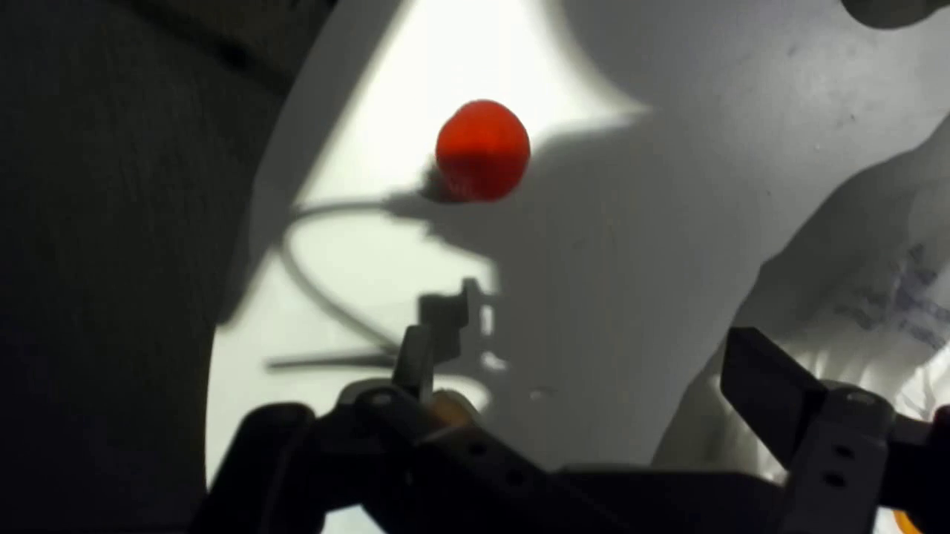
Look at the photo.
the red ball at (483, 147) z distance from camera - 9.0 in
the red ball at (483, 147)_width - 1.6 in
